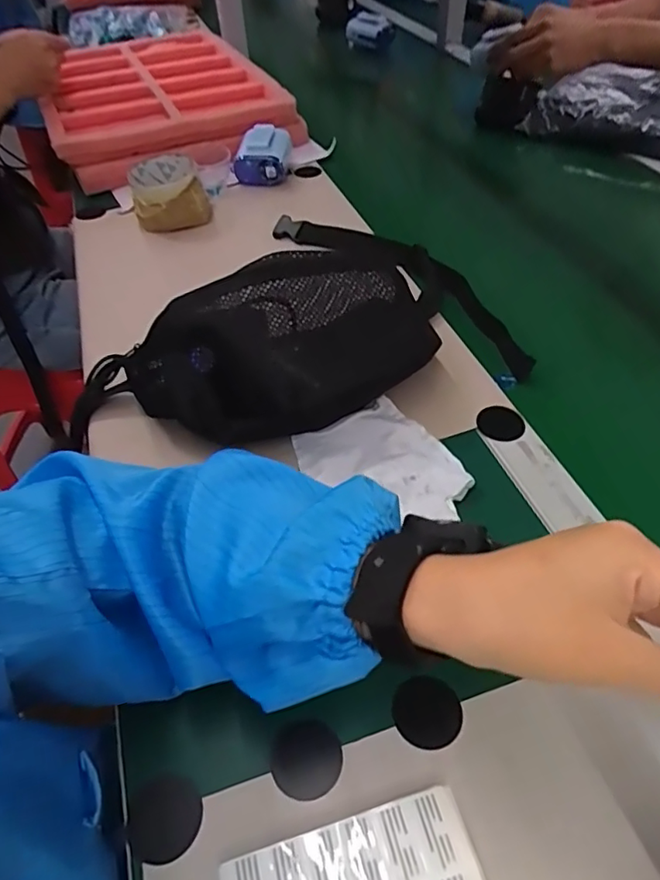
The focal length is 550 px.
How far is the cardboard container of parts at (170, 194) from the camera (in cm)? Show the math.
Endpoints: (162, 154), (179, 231)
Real size ≈ 9.9 cm
Size in pixels = sqrt((179 - 162)^2 + (231 - 154)^2) = 79 px
Distance = focal length * real size / size in pixels = 550 * 9.9 / 79 = 68.9 cm
